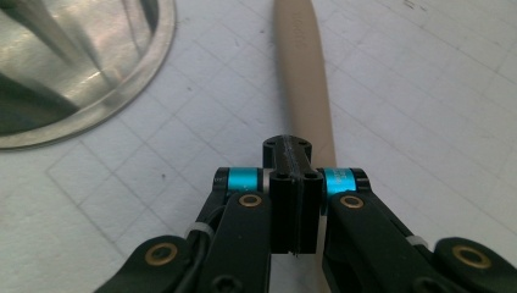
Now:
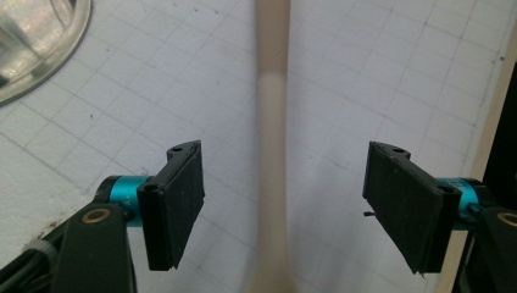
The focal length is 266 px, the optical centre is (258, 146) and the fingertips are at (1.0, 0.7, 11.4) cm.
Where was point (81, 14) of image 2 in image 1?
[163, 36]
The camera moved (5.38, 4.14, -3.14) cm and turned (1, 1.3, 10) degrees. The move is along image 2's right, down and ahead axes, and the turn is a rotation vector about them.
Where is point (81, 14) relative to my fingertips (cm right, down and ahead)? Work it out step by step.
Match in image 1: (163, 36)
Lens distortion: small
With the camera's turn undone = (163, 36) rotated by (-1, -1.3, -10) degrees = (139, 59)
Shift in x = 139 - 81 = 58 px
Pixels from centre = 139 - 258 = -119 px
Depth = (focal length × move right - pixels from centre × move ahead) / shift = (266 × 5.38 - (-119) × (-3.14)) / 58 = (1431.08 - 373.66) / 58 = 1057.42 / 58 = 18.2 cm
Right of the camera ≈ -12.3 cm
Down from the camera ≈ -9.1 cm
Offset = (right, down, depth) - fingertips = (-12.3, -9.1, 18.2) - (1.0, 0.7, 11.4) = (-13.3, -9.8, 6.8) cm
Between the fingers? no
